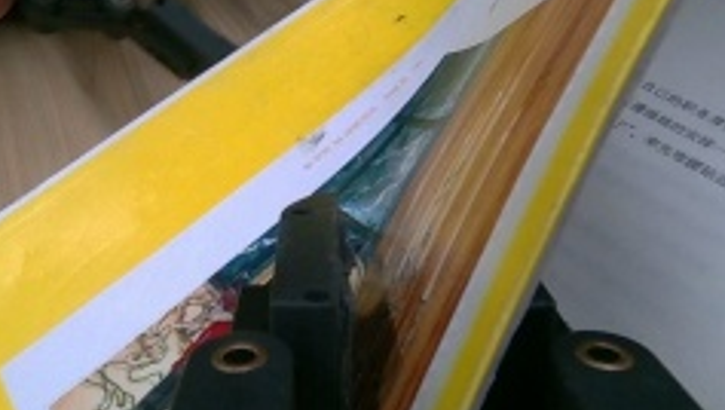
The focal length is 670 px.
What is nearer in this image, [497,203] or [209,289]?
[497,203]

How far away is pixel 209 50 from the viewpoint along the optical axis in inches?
7.32

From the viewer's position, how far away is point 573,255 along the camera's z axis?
18.4 centimetres

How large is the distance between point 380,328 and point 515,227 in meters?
0.025

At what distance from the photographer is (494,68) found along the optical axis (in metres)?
0.108

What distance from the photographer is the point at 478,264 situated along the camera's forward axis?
0.076 m

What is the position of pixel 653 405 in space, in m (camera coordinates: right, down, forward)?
(0.027, 0.018, 0.062)

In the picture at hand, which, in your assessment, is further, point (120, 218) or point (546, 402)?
point (120, 218)

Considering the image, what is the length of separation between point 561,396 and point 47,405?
0.081 m

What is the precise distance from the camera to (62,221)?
0.145 meters

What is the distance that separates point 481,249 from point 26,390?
0.081 metres

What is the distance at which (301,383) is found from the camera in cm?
7.3

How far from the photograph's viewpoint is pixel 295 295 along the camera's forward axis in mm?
75

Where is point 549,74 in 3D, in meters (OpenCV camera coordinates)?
(0.024, -0.017, 0.086)

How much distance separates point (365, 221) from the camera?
0.117m

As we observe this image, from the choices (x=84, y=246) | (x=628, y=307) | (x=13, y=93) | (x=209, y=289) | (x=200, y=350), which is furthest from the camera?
(x=13, y=93)

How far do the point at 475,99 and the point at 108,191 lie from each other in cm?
8.8

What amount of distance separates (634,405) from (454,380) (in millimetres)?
17

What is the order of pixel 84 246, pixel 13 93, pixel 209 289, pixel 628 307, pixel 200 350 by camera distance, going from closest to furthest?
pixel 200 350 → pixel 209 289 → pixel 84 246 → pixel 628 307 → pixel 13 93

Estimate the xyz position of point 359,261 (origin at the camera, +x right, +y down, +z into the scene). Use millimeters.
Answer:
(-1, 9, 111)

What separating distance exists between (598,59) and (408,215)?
3.7 cm

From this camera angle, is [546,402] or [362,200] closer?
[546,402]

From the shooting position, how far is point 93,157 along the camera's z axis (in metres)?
0.161
